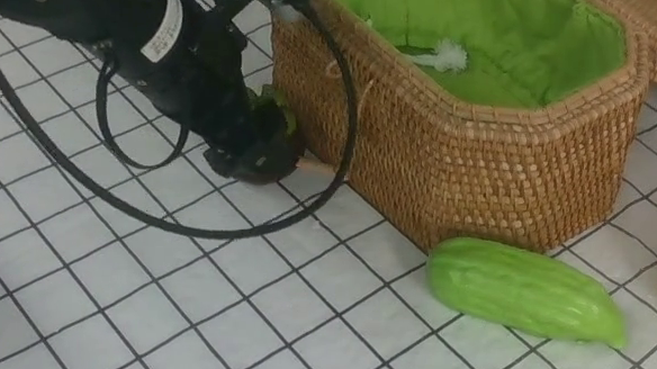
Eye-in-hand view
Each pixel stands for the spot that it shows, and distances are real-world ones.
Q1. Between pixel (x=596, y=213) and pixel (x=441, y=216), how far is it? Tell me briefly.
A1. Looks like 0.12 m.

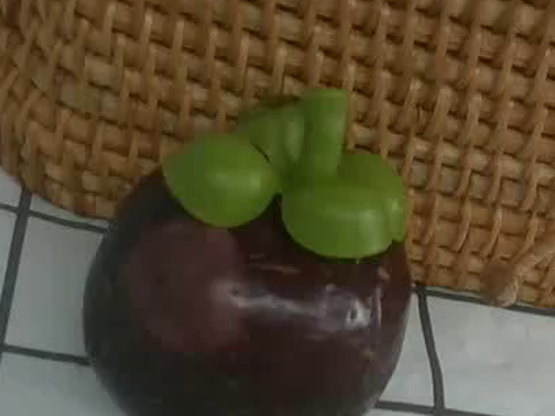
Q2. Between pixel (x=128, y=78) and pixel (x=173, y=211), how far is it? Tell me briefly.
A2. Looks like 0.05 m.

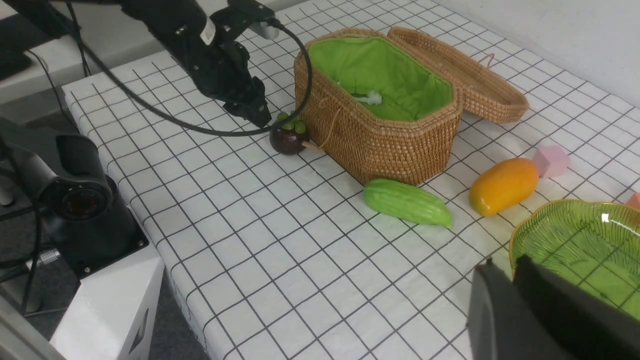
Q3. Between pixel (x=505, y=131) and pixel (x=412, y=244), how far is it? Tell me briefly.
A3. Looks like 0.30 m.

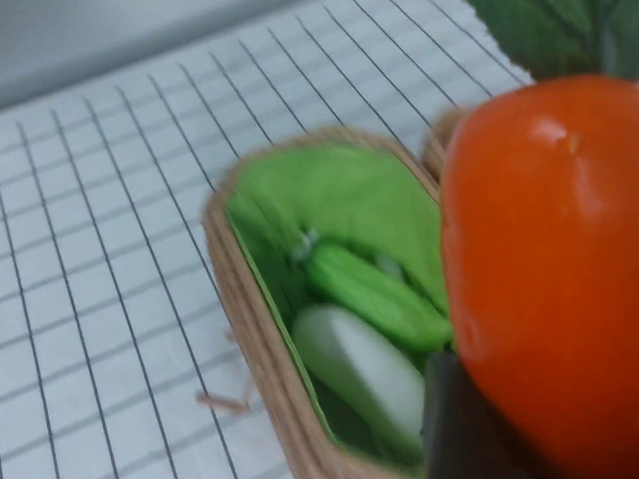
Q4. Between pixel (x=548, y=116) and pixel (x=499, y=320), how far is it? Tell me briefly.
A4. Looks like 0.03 m.

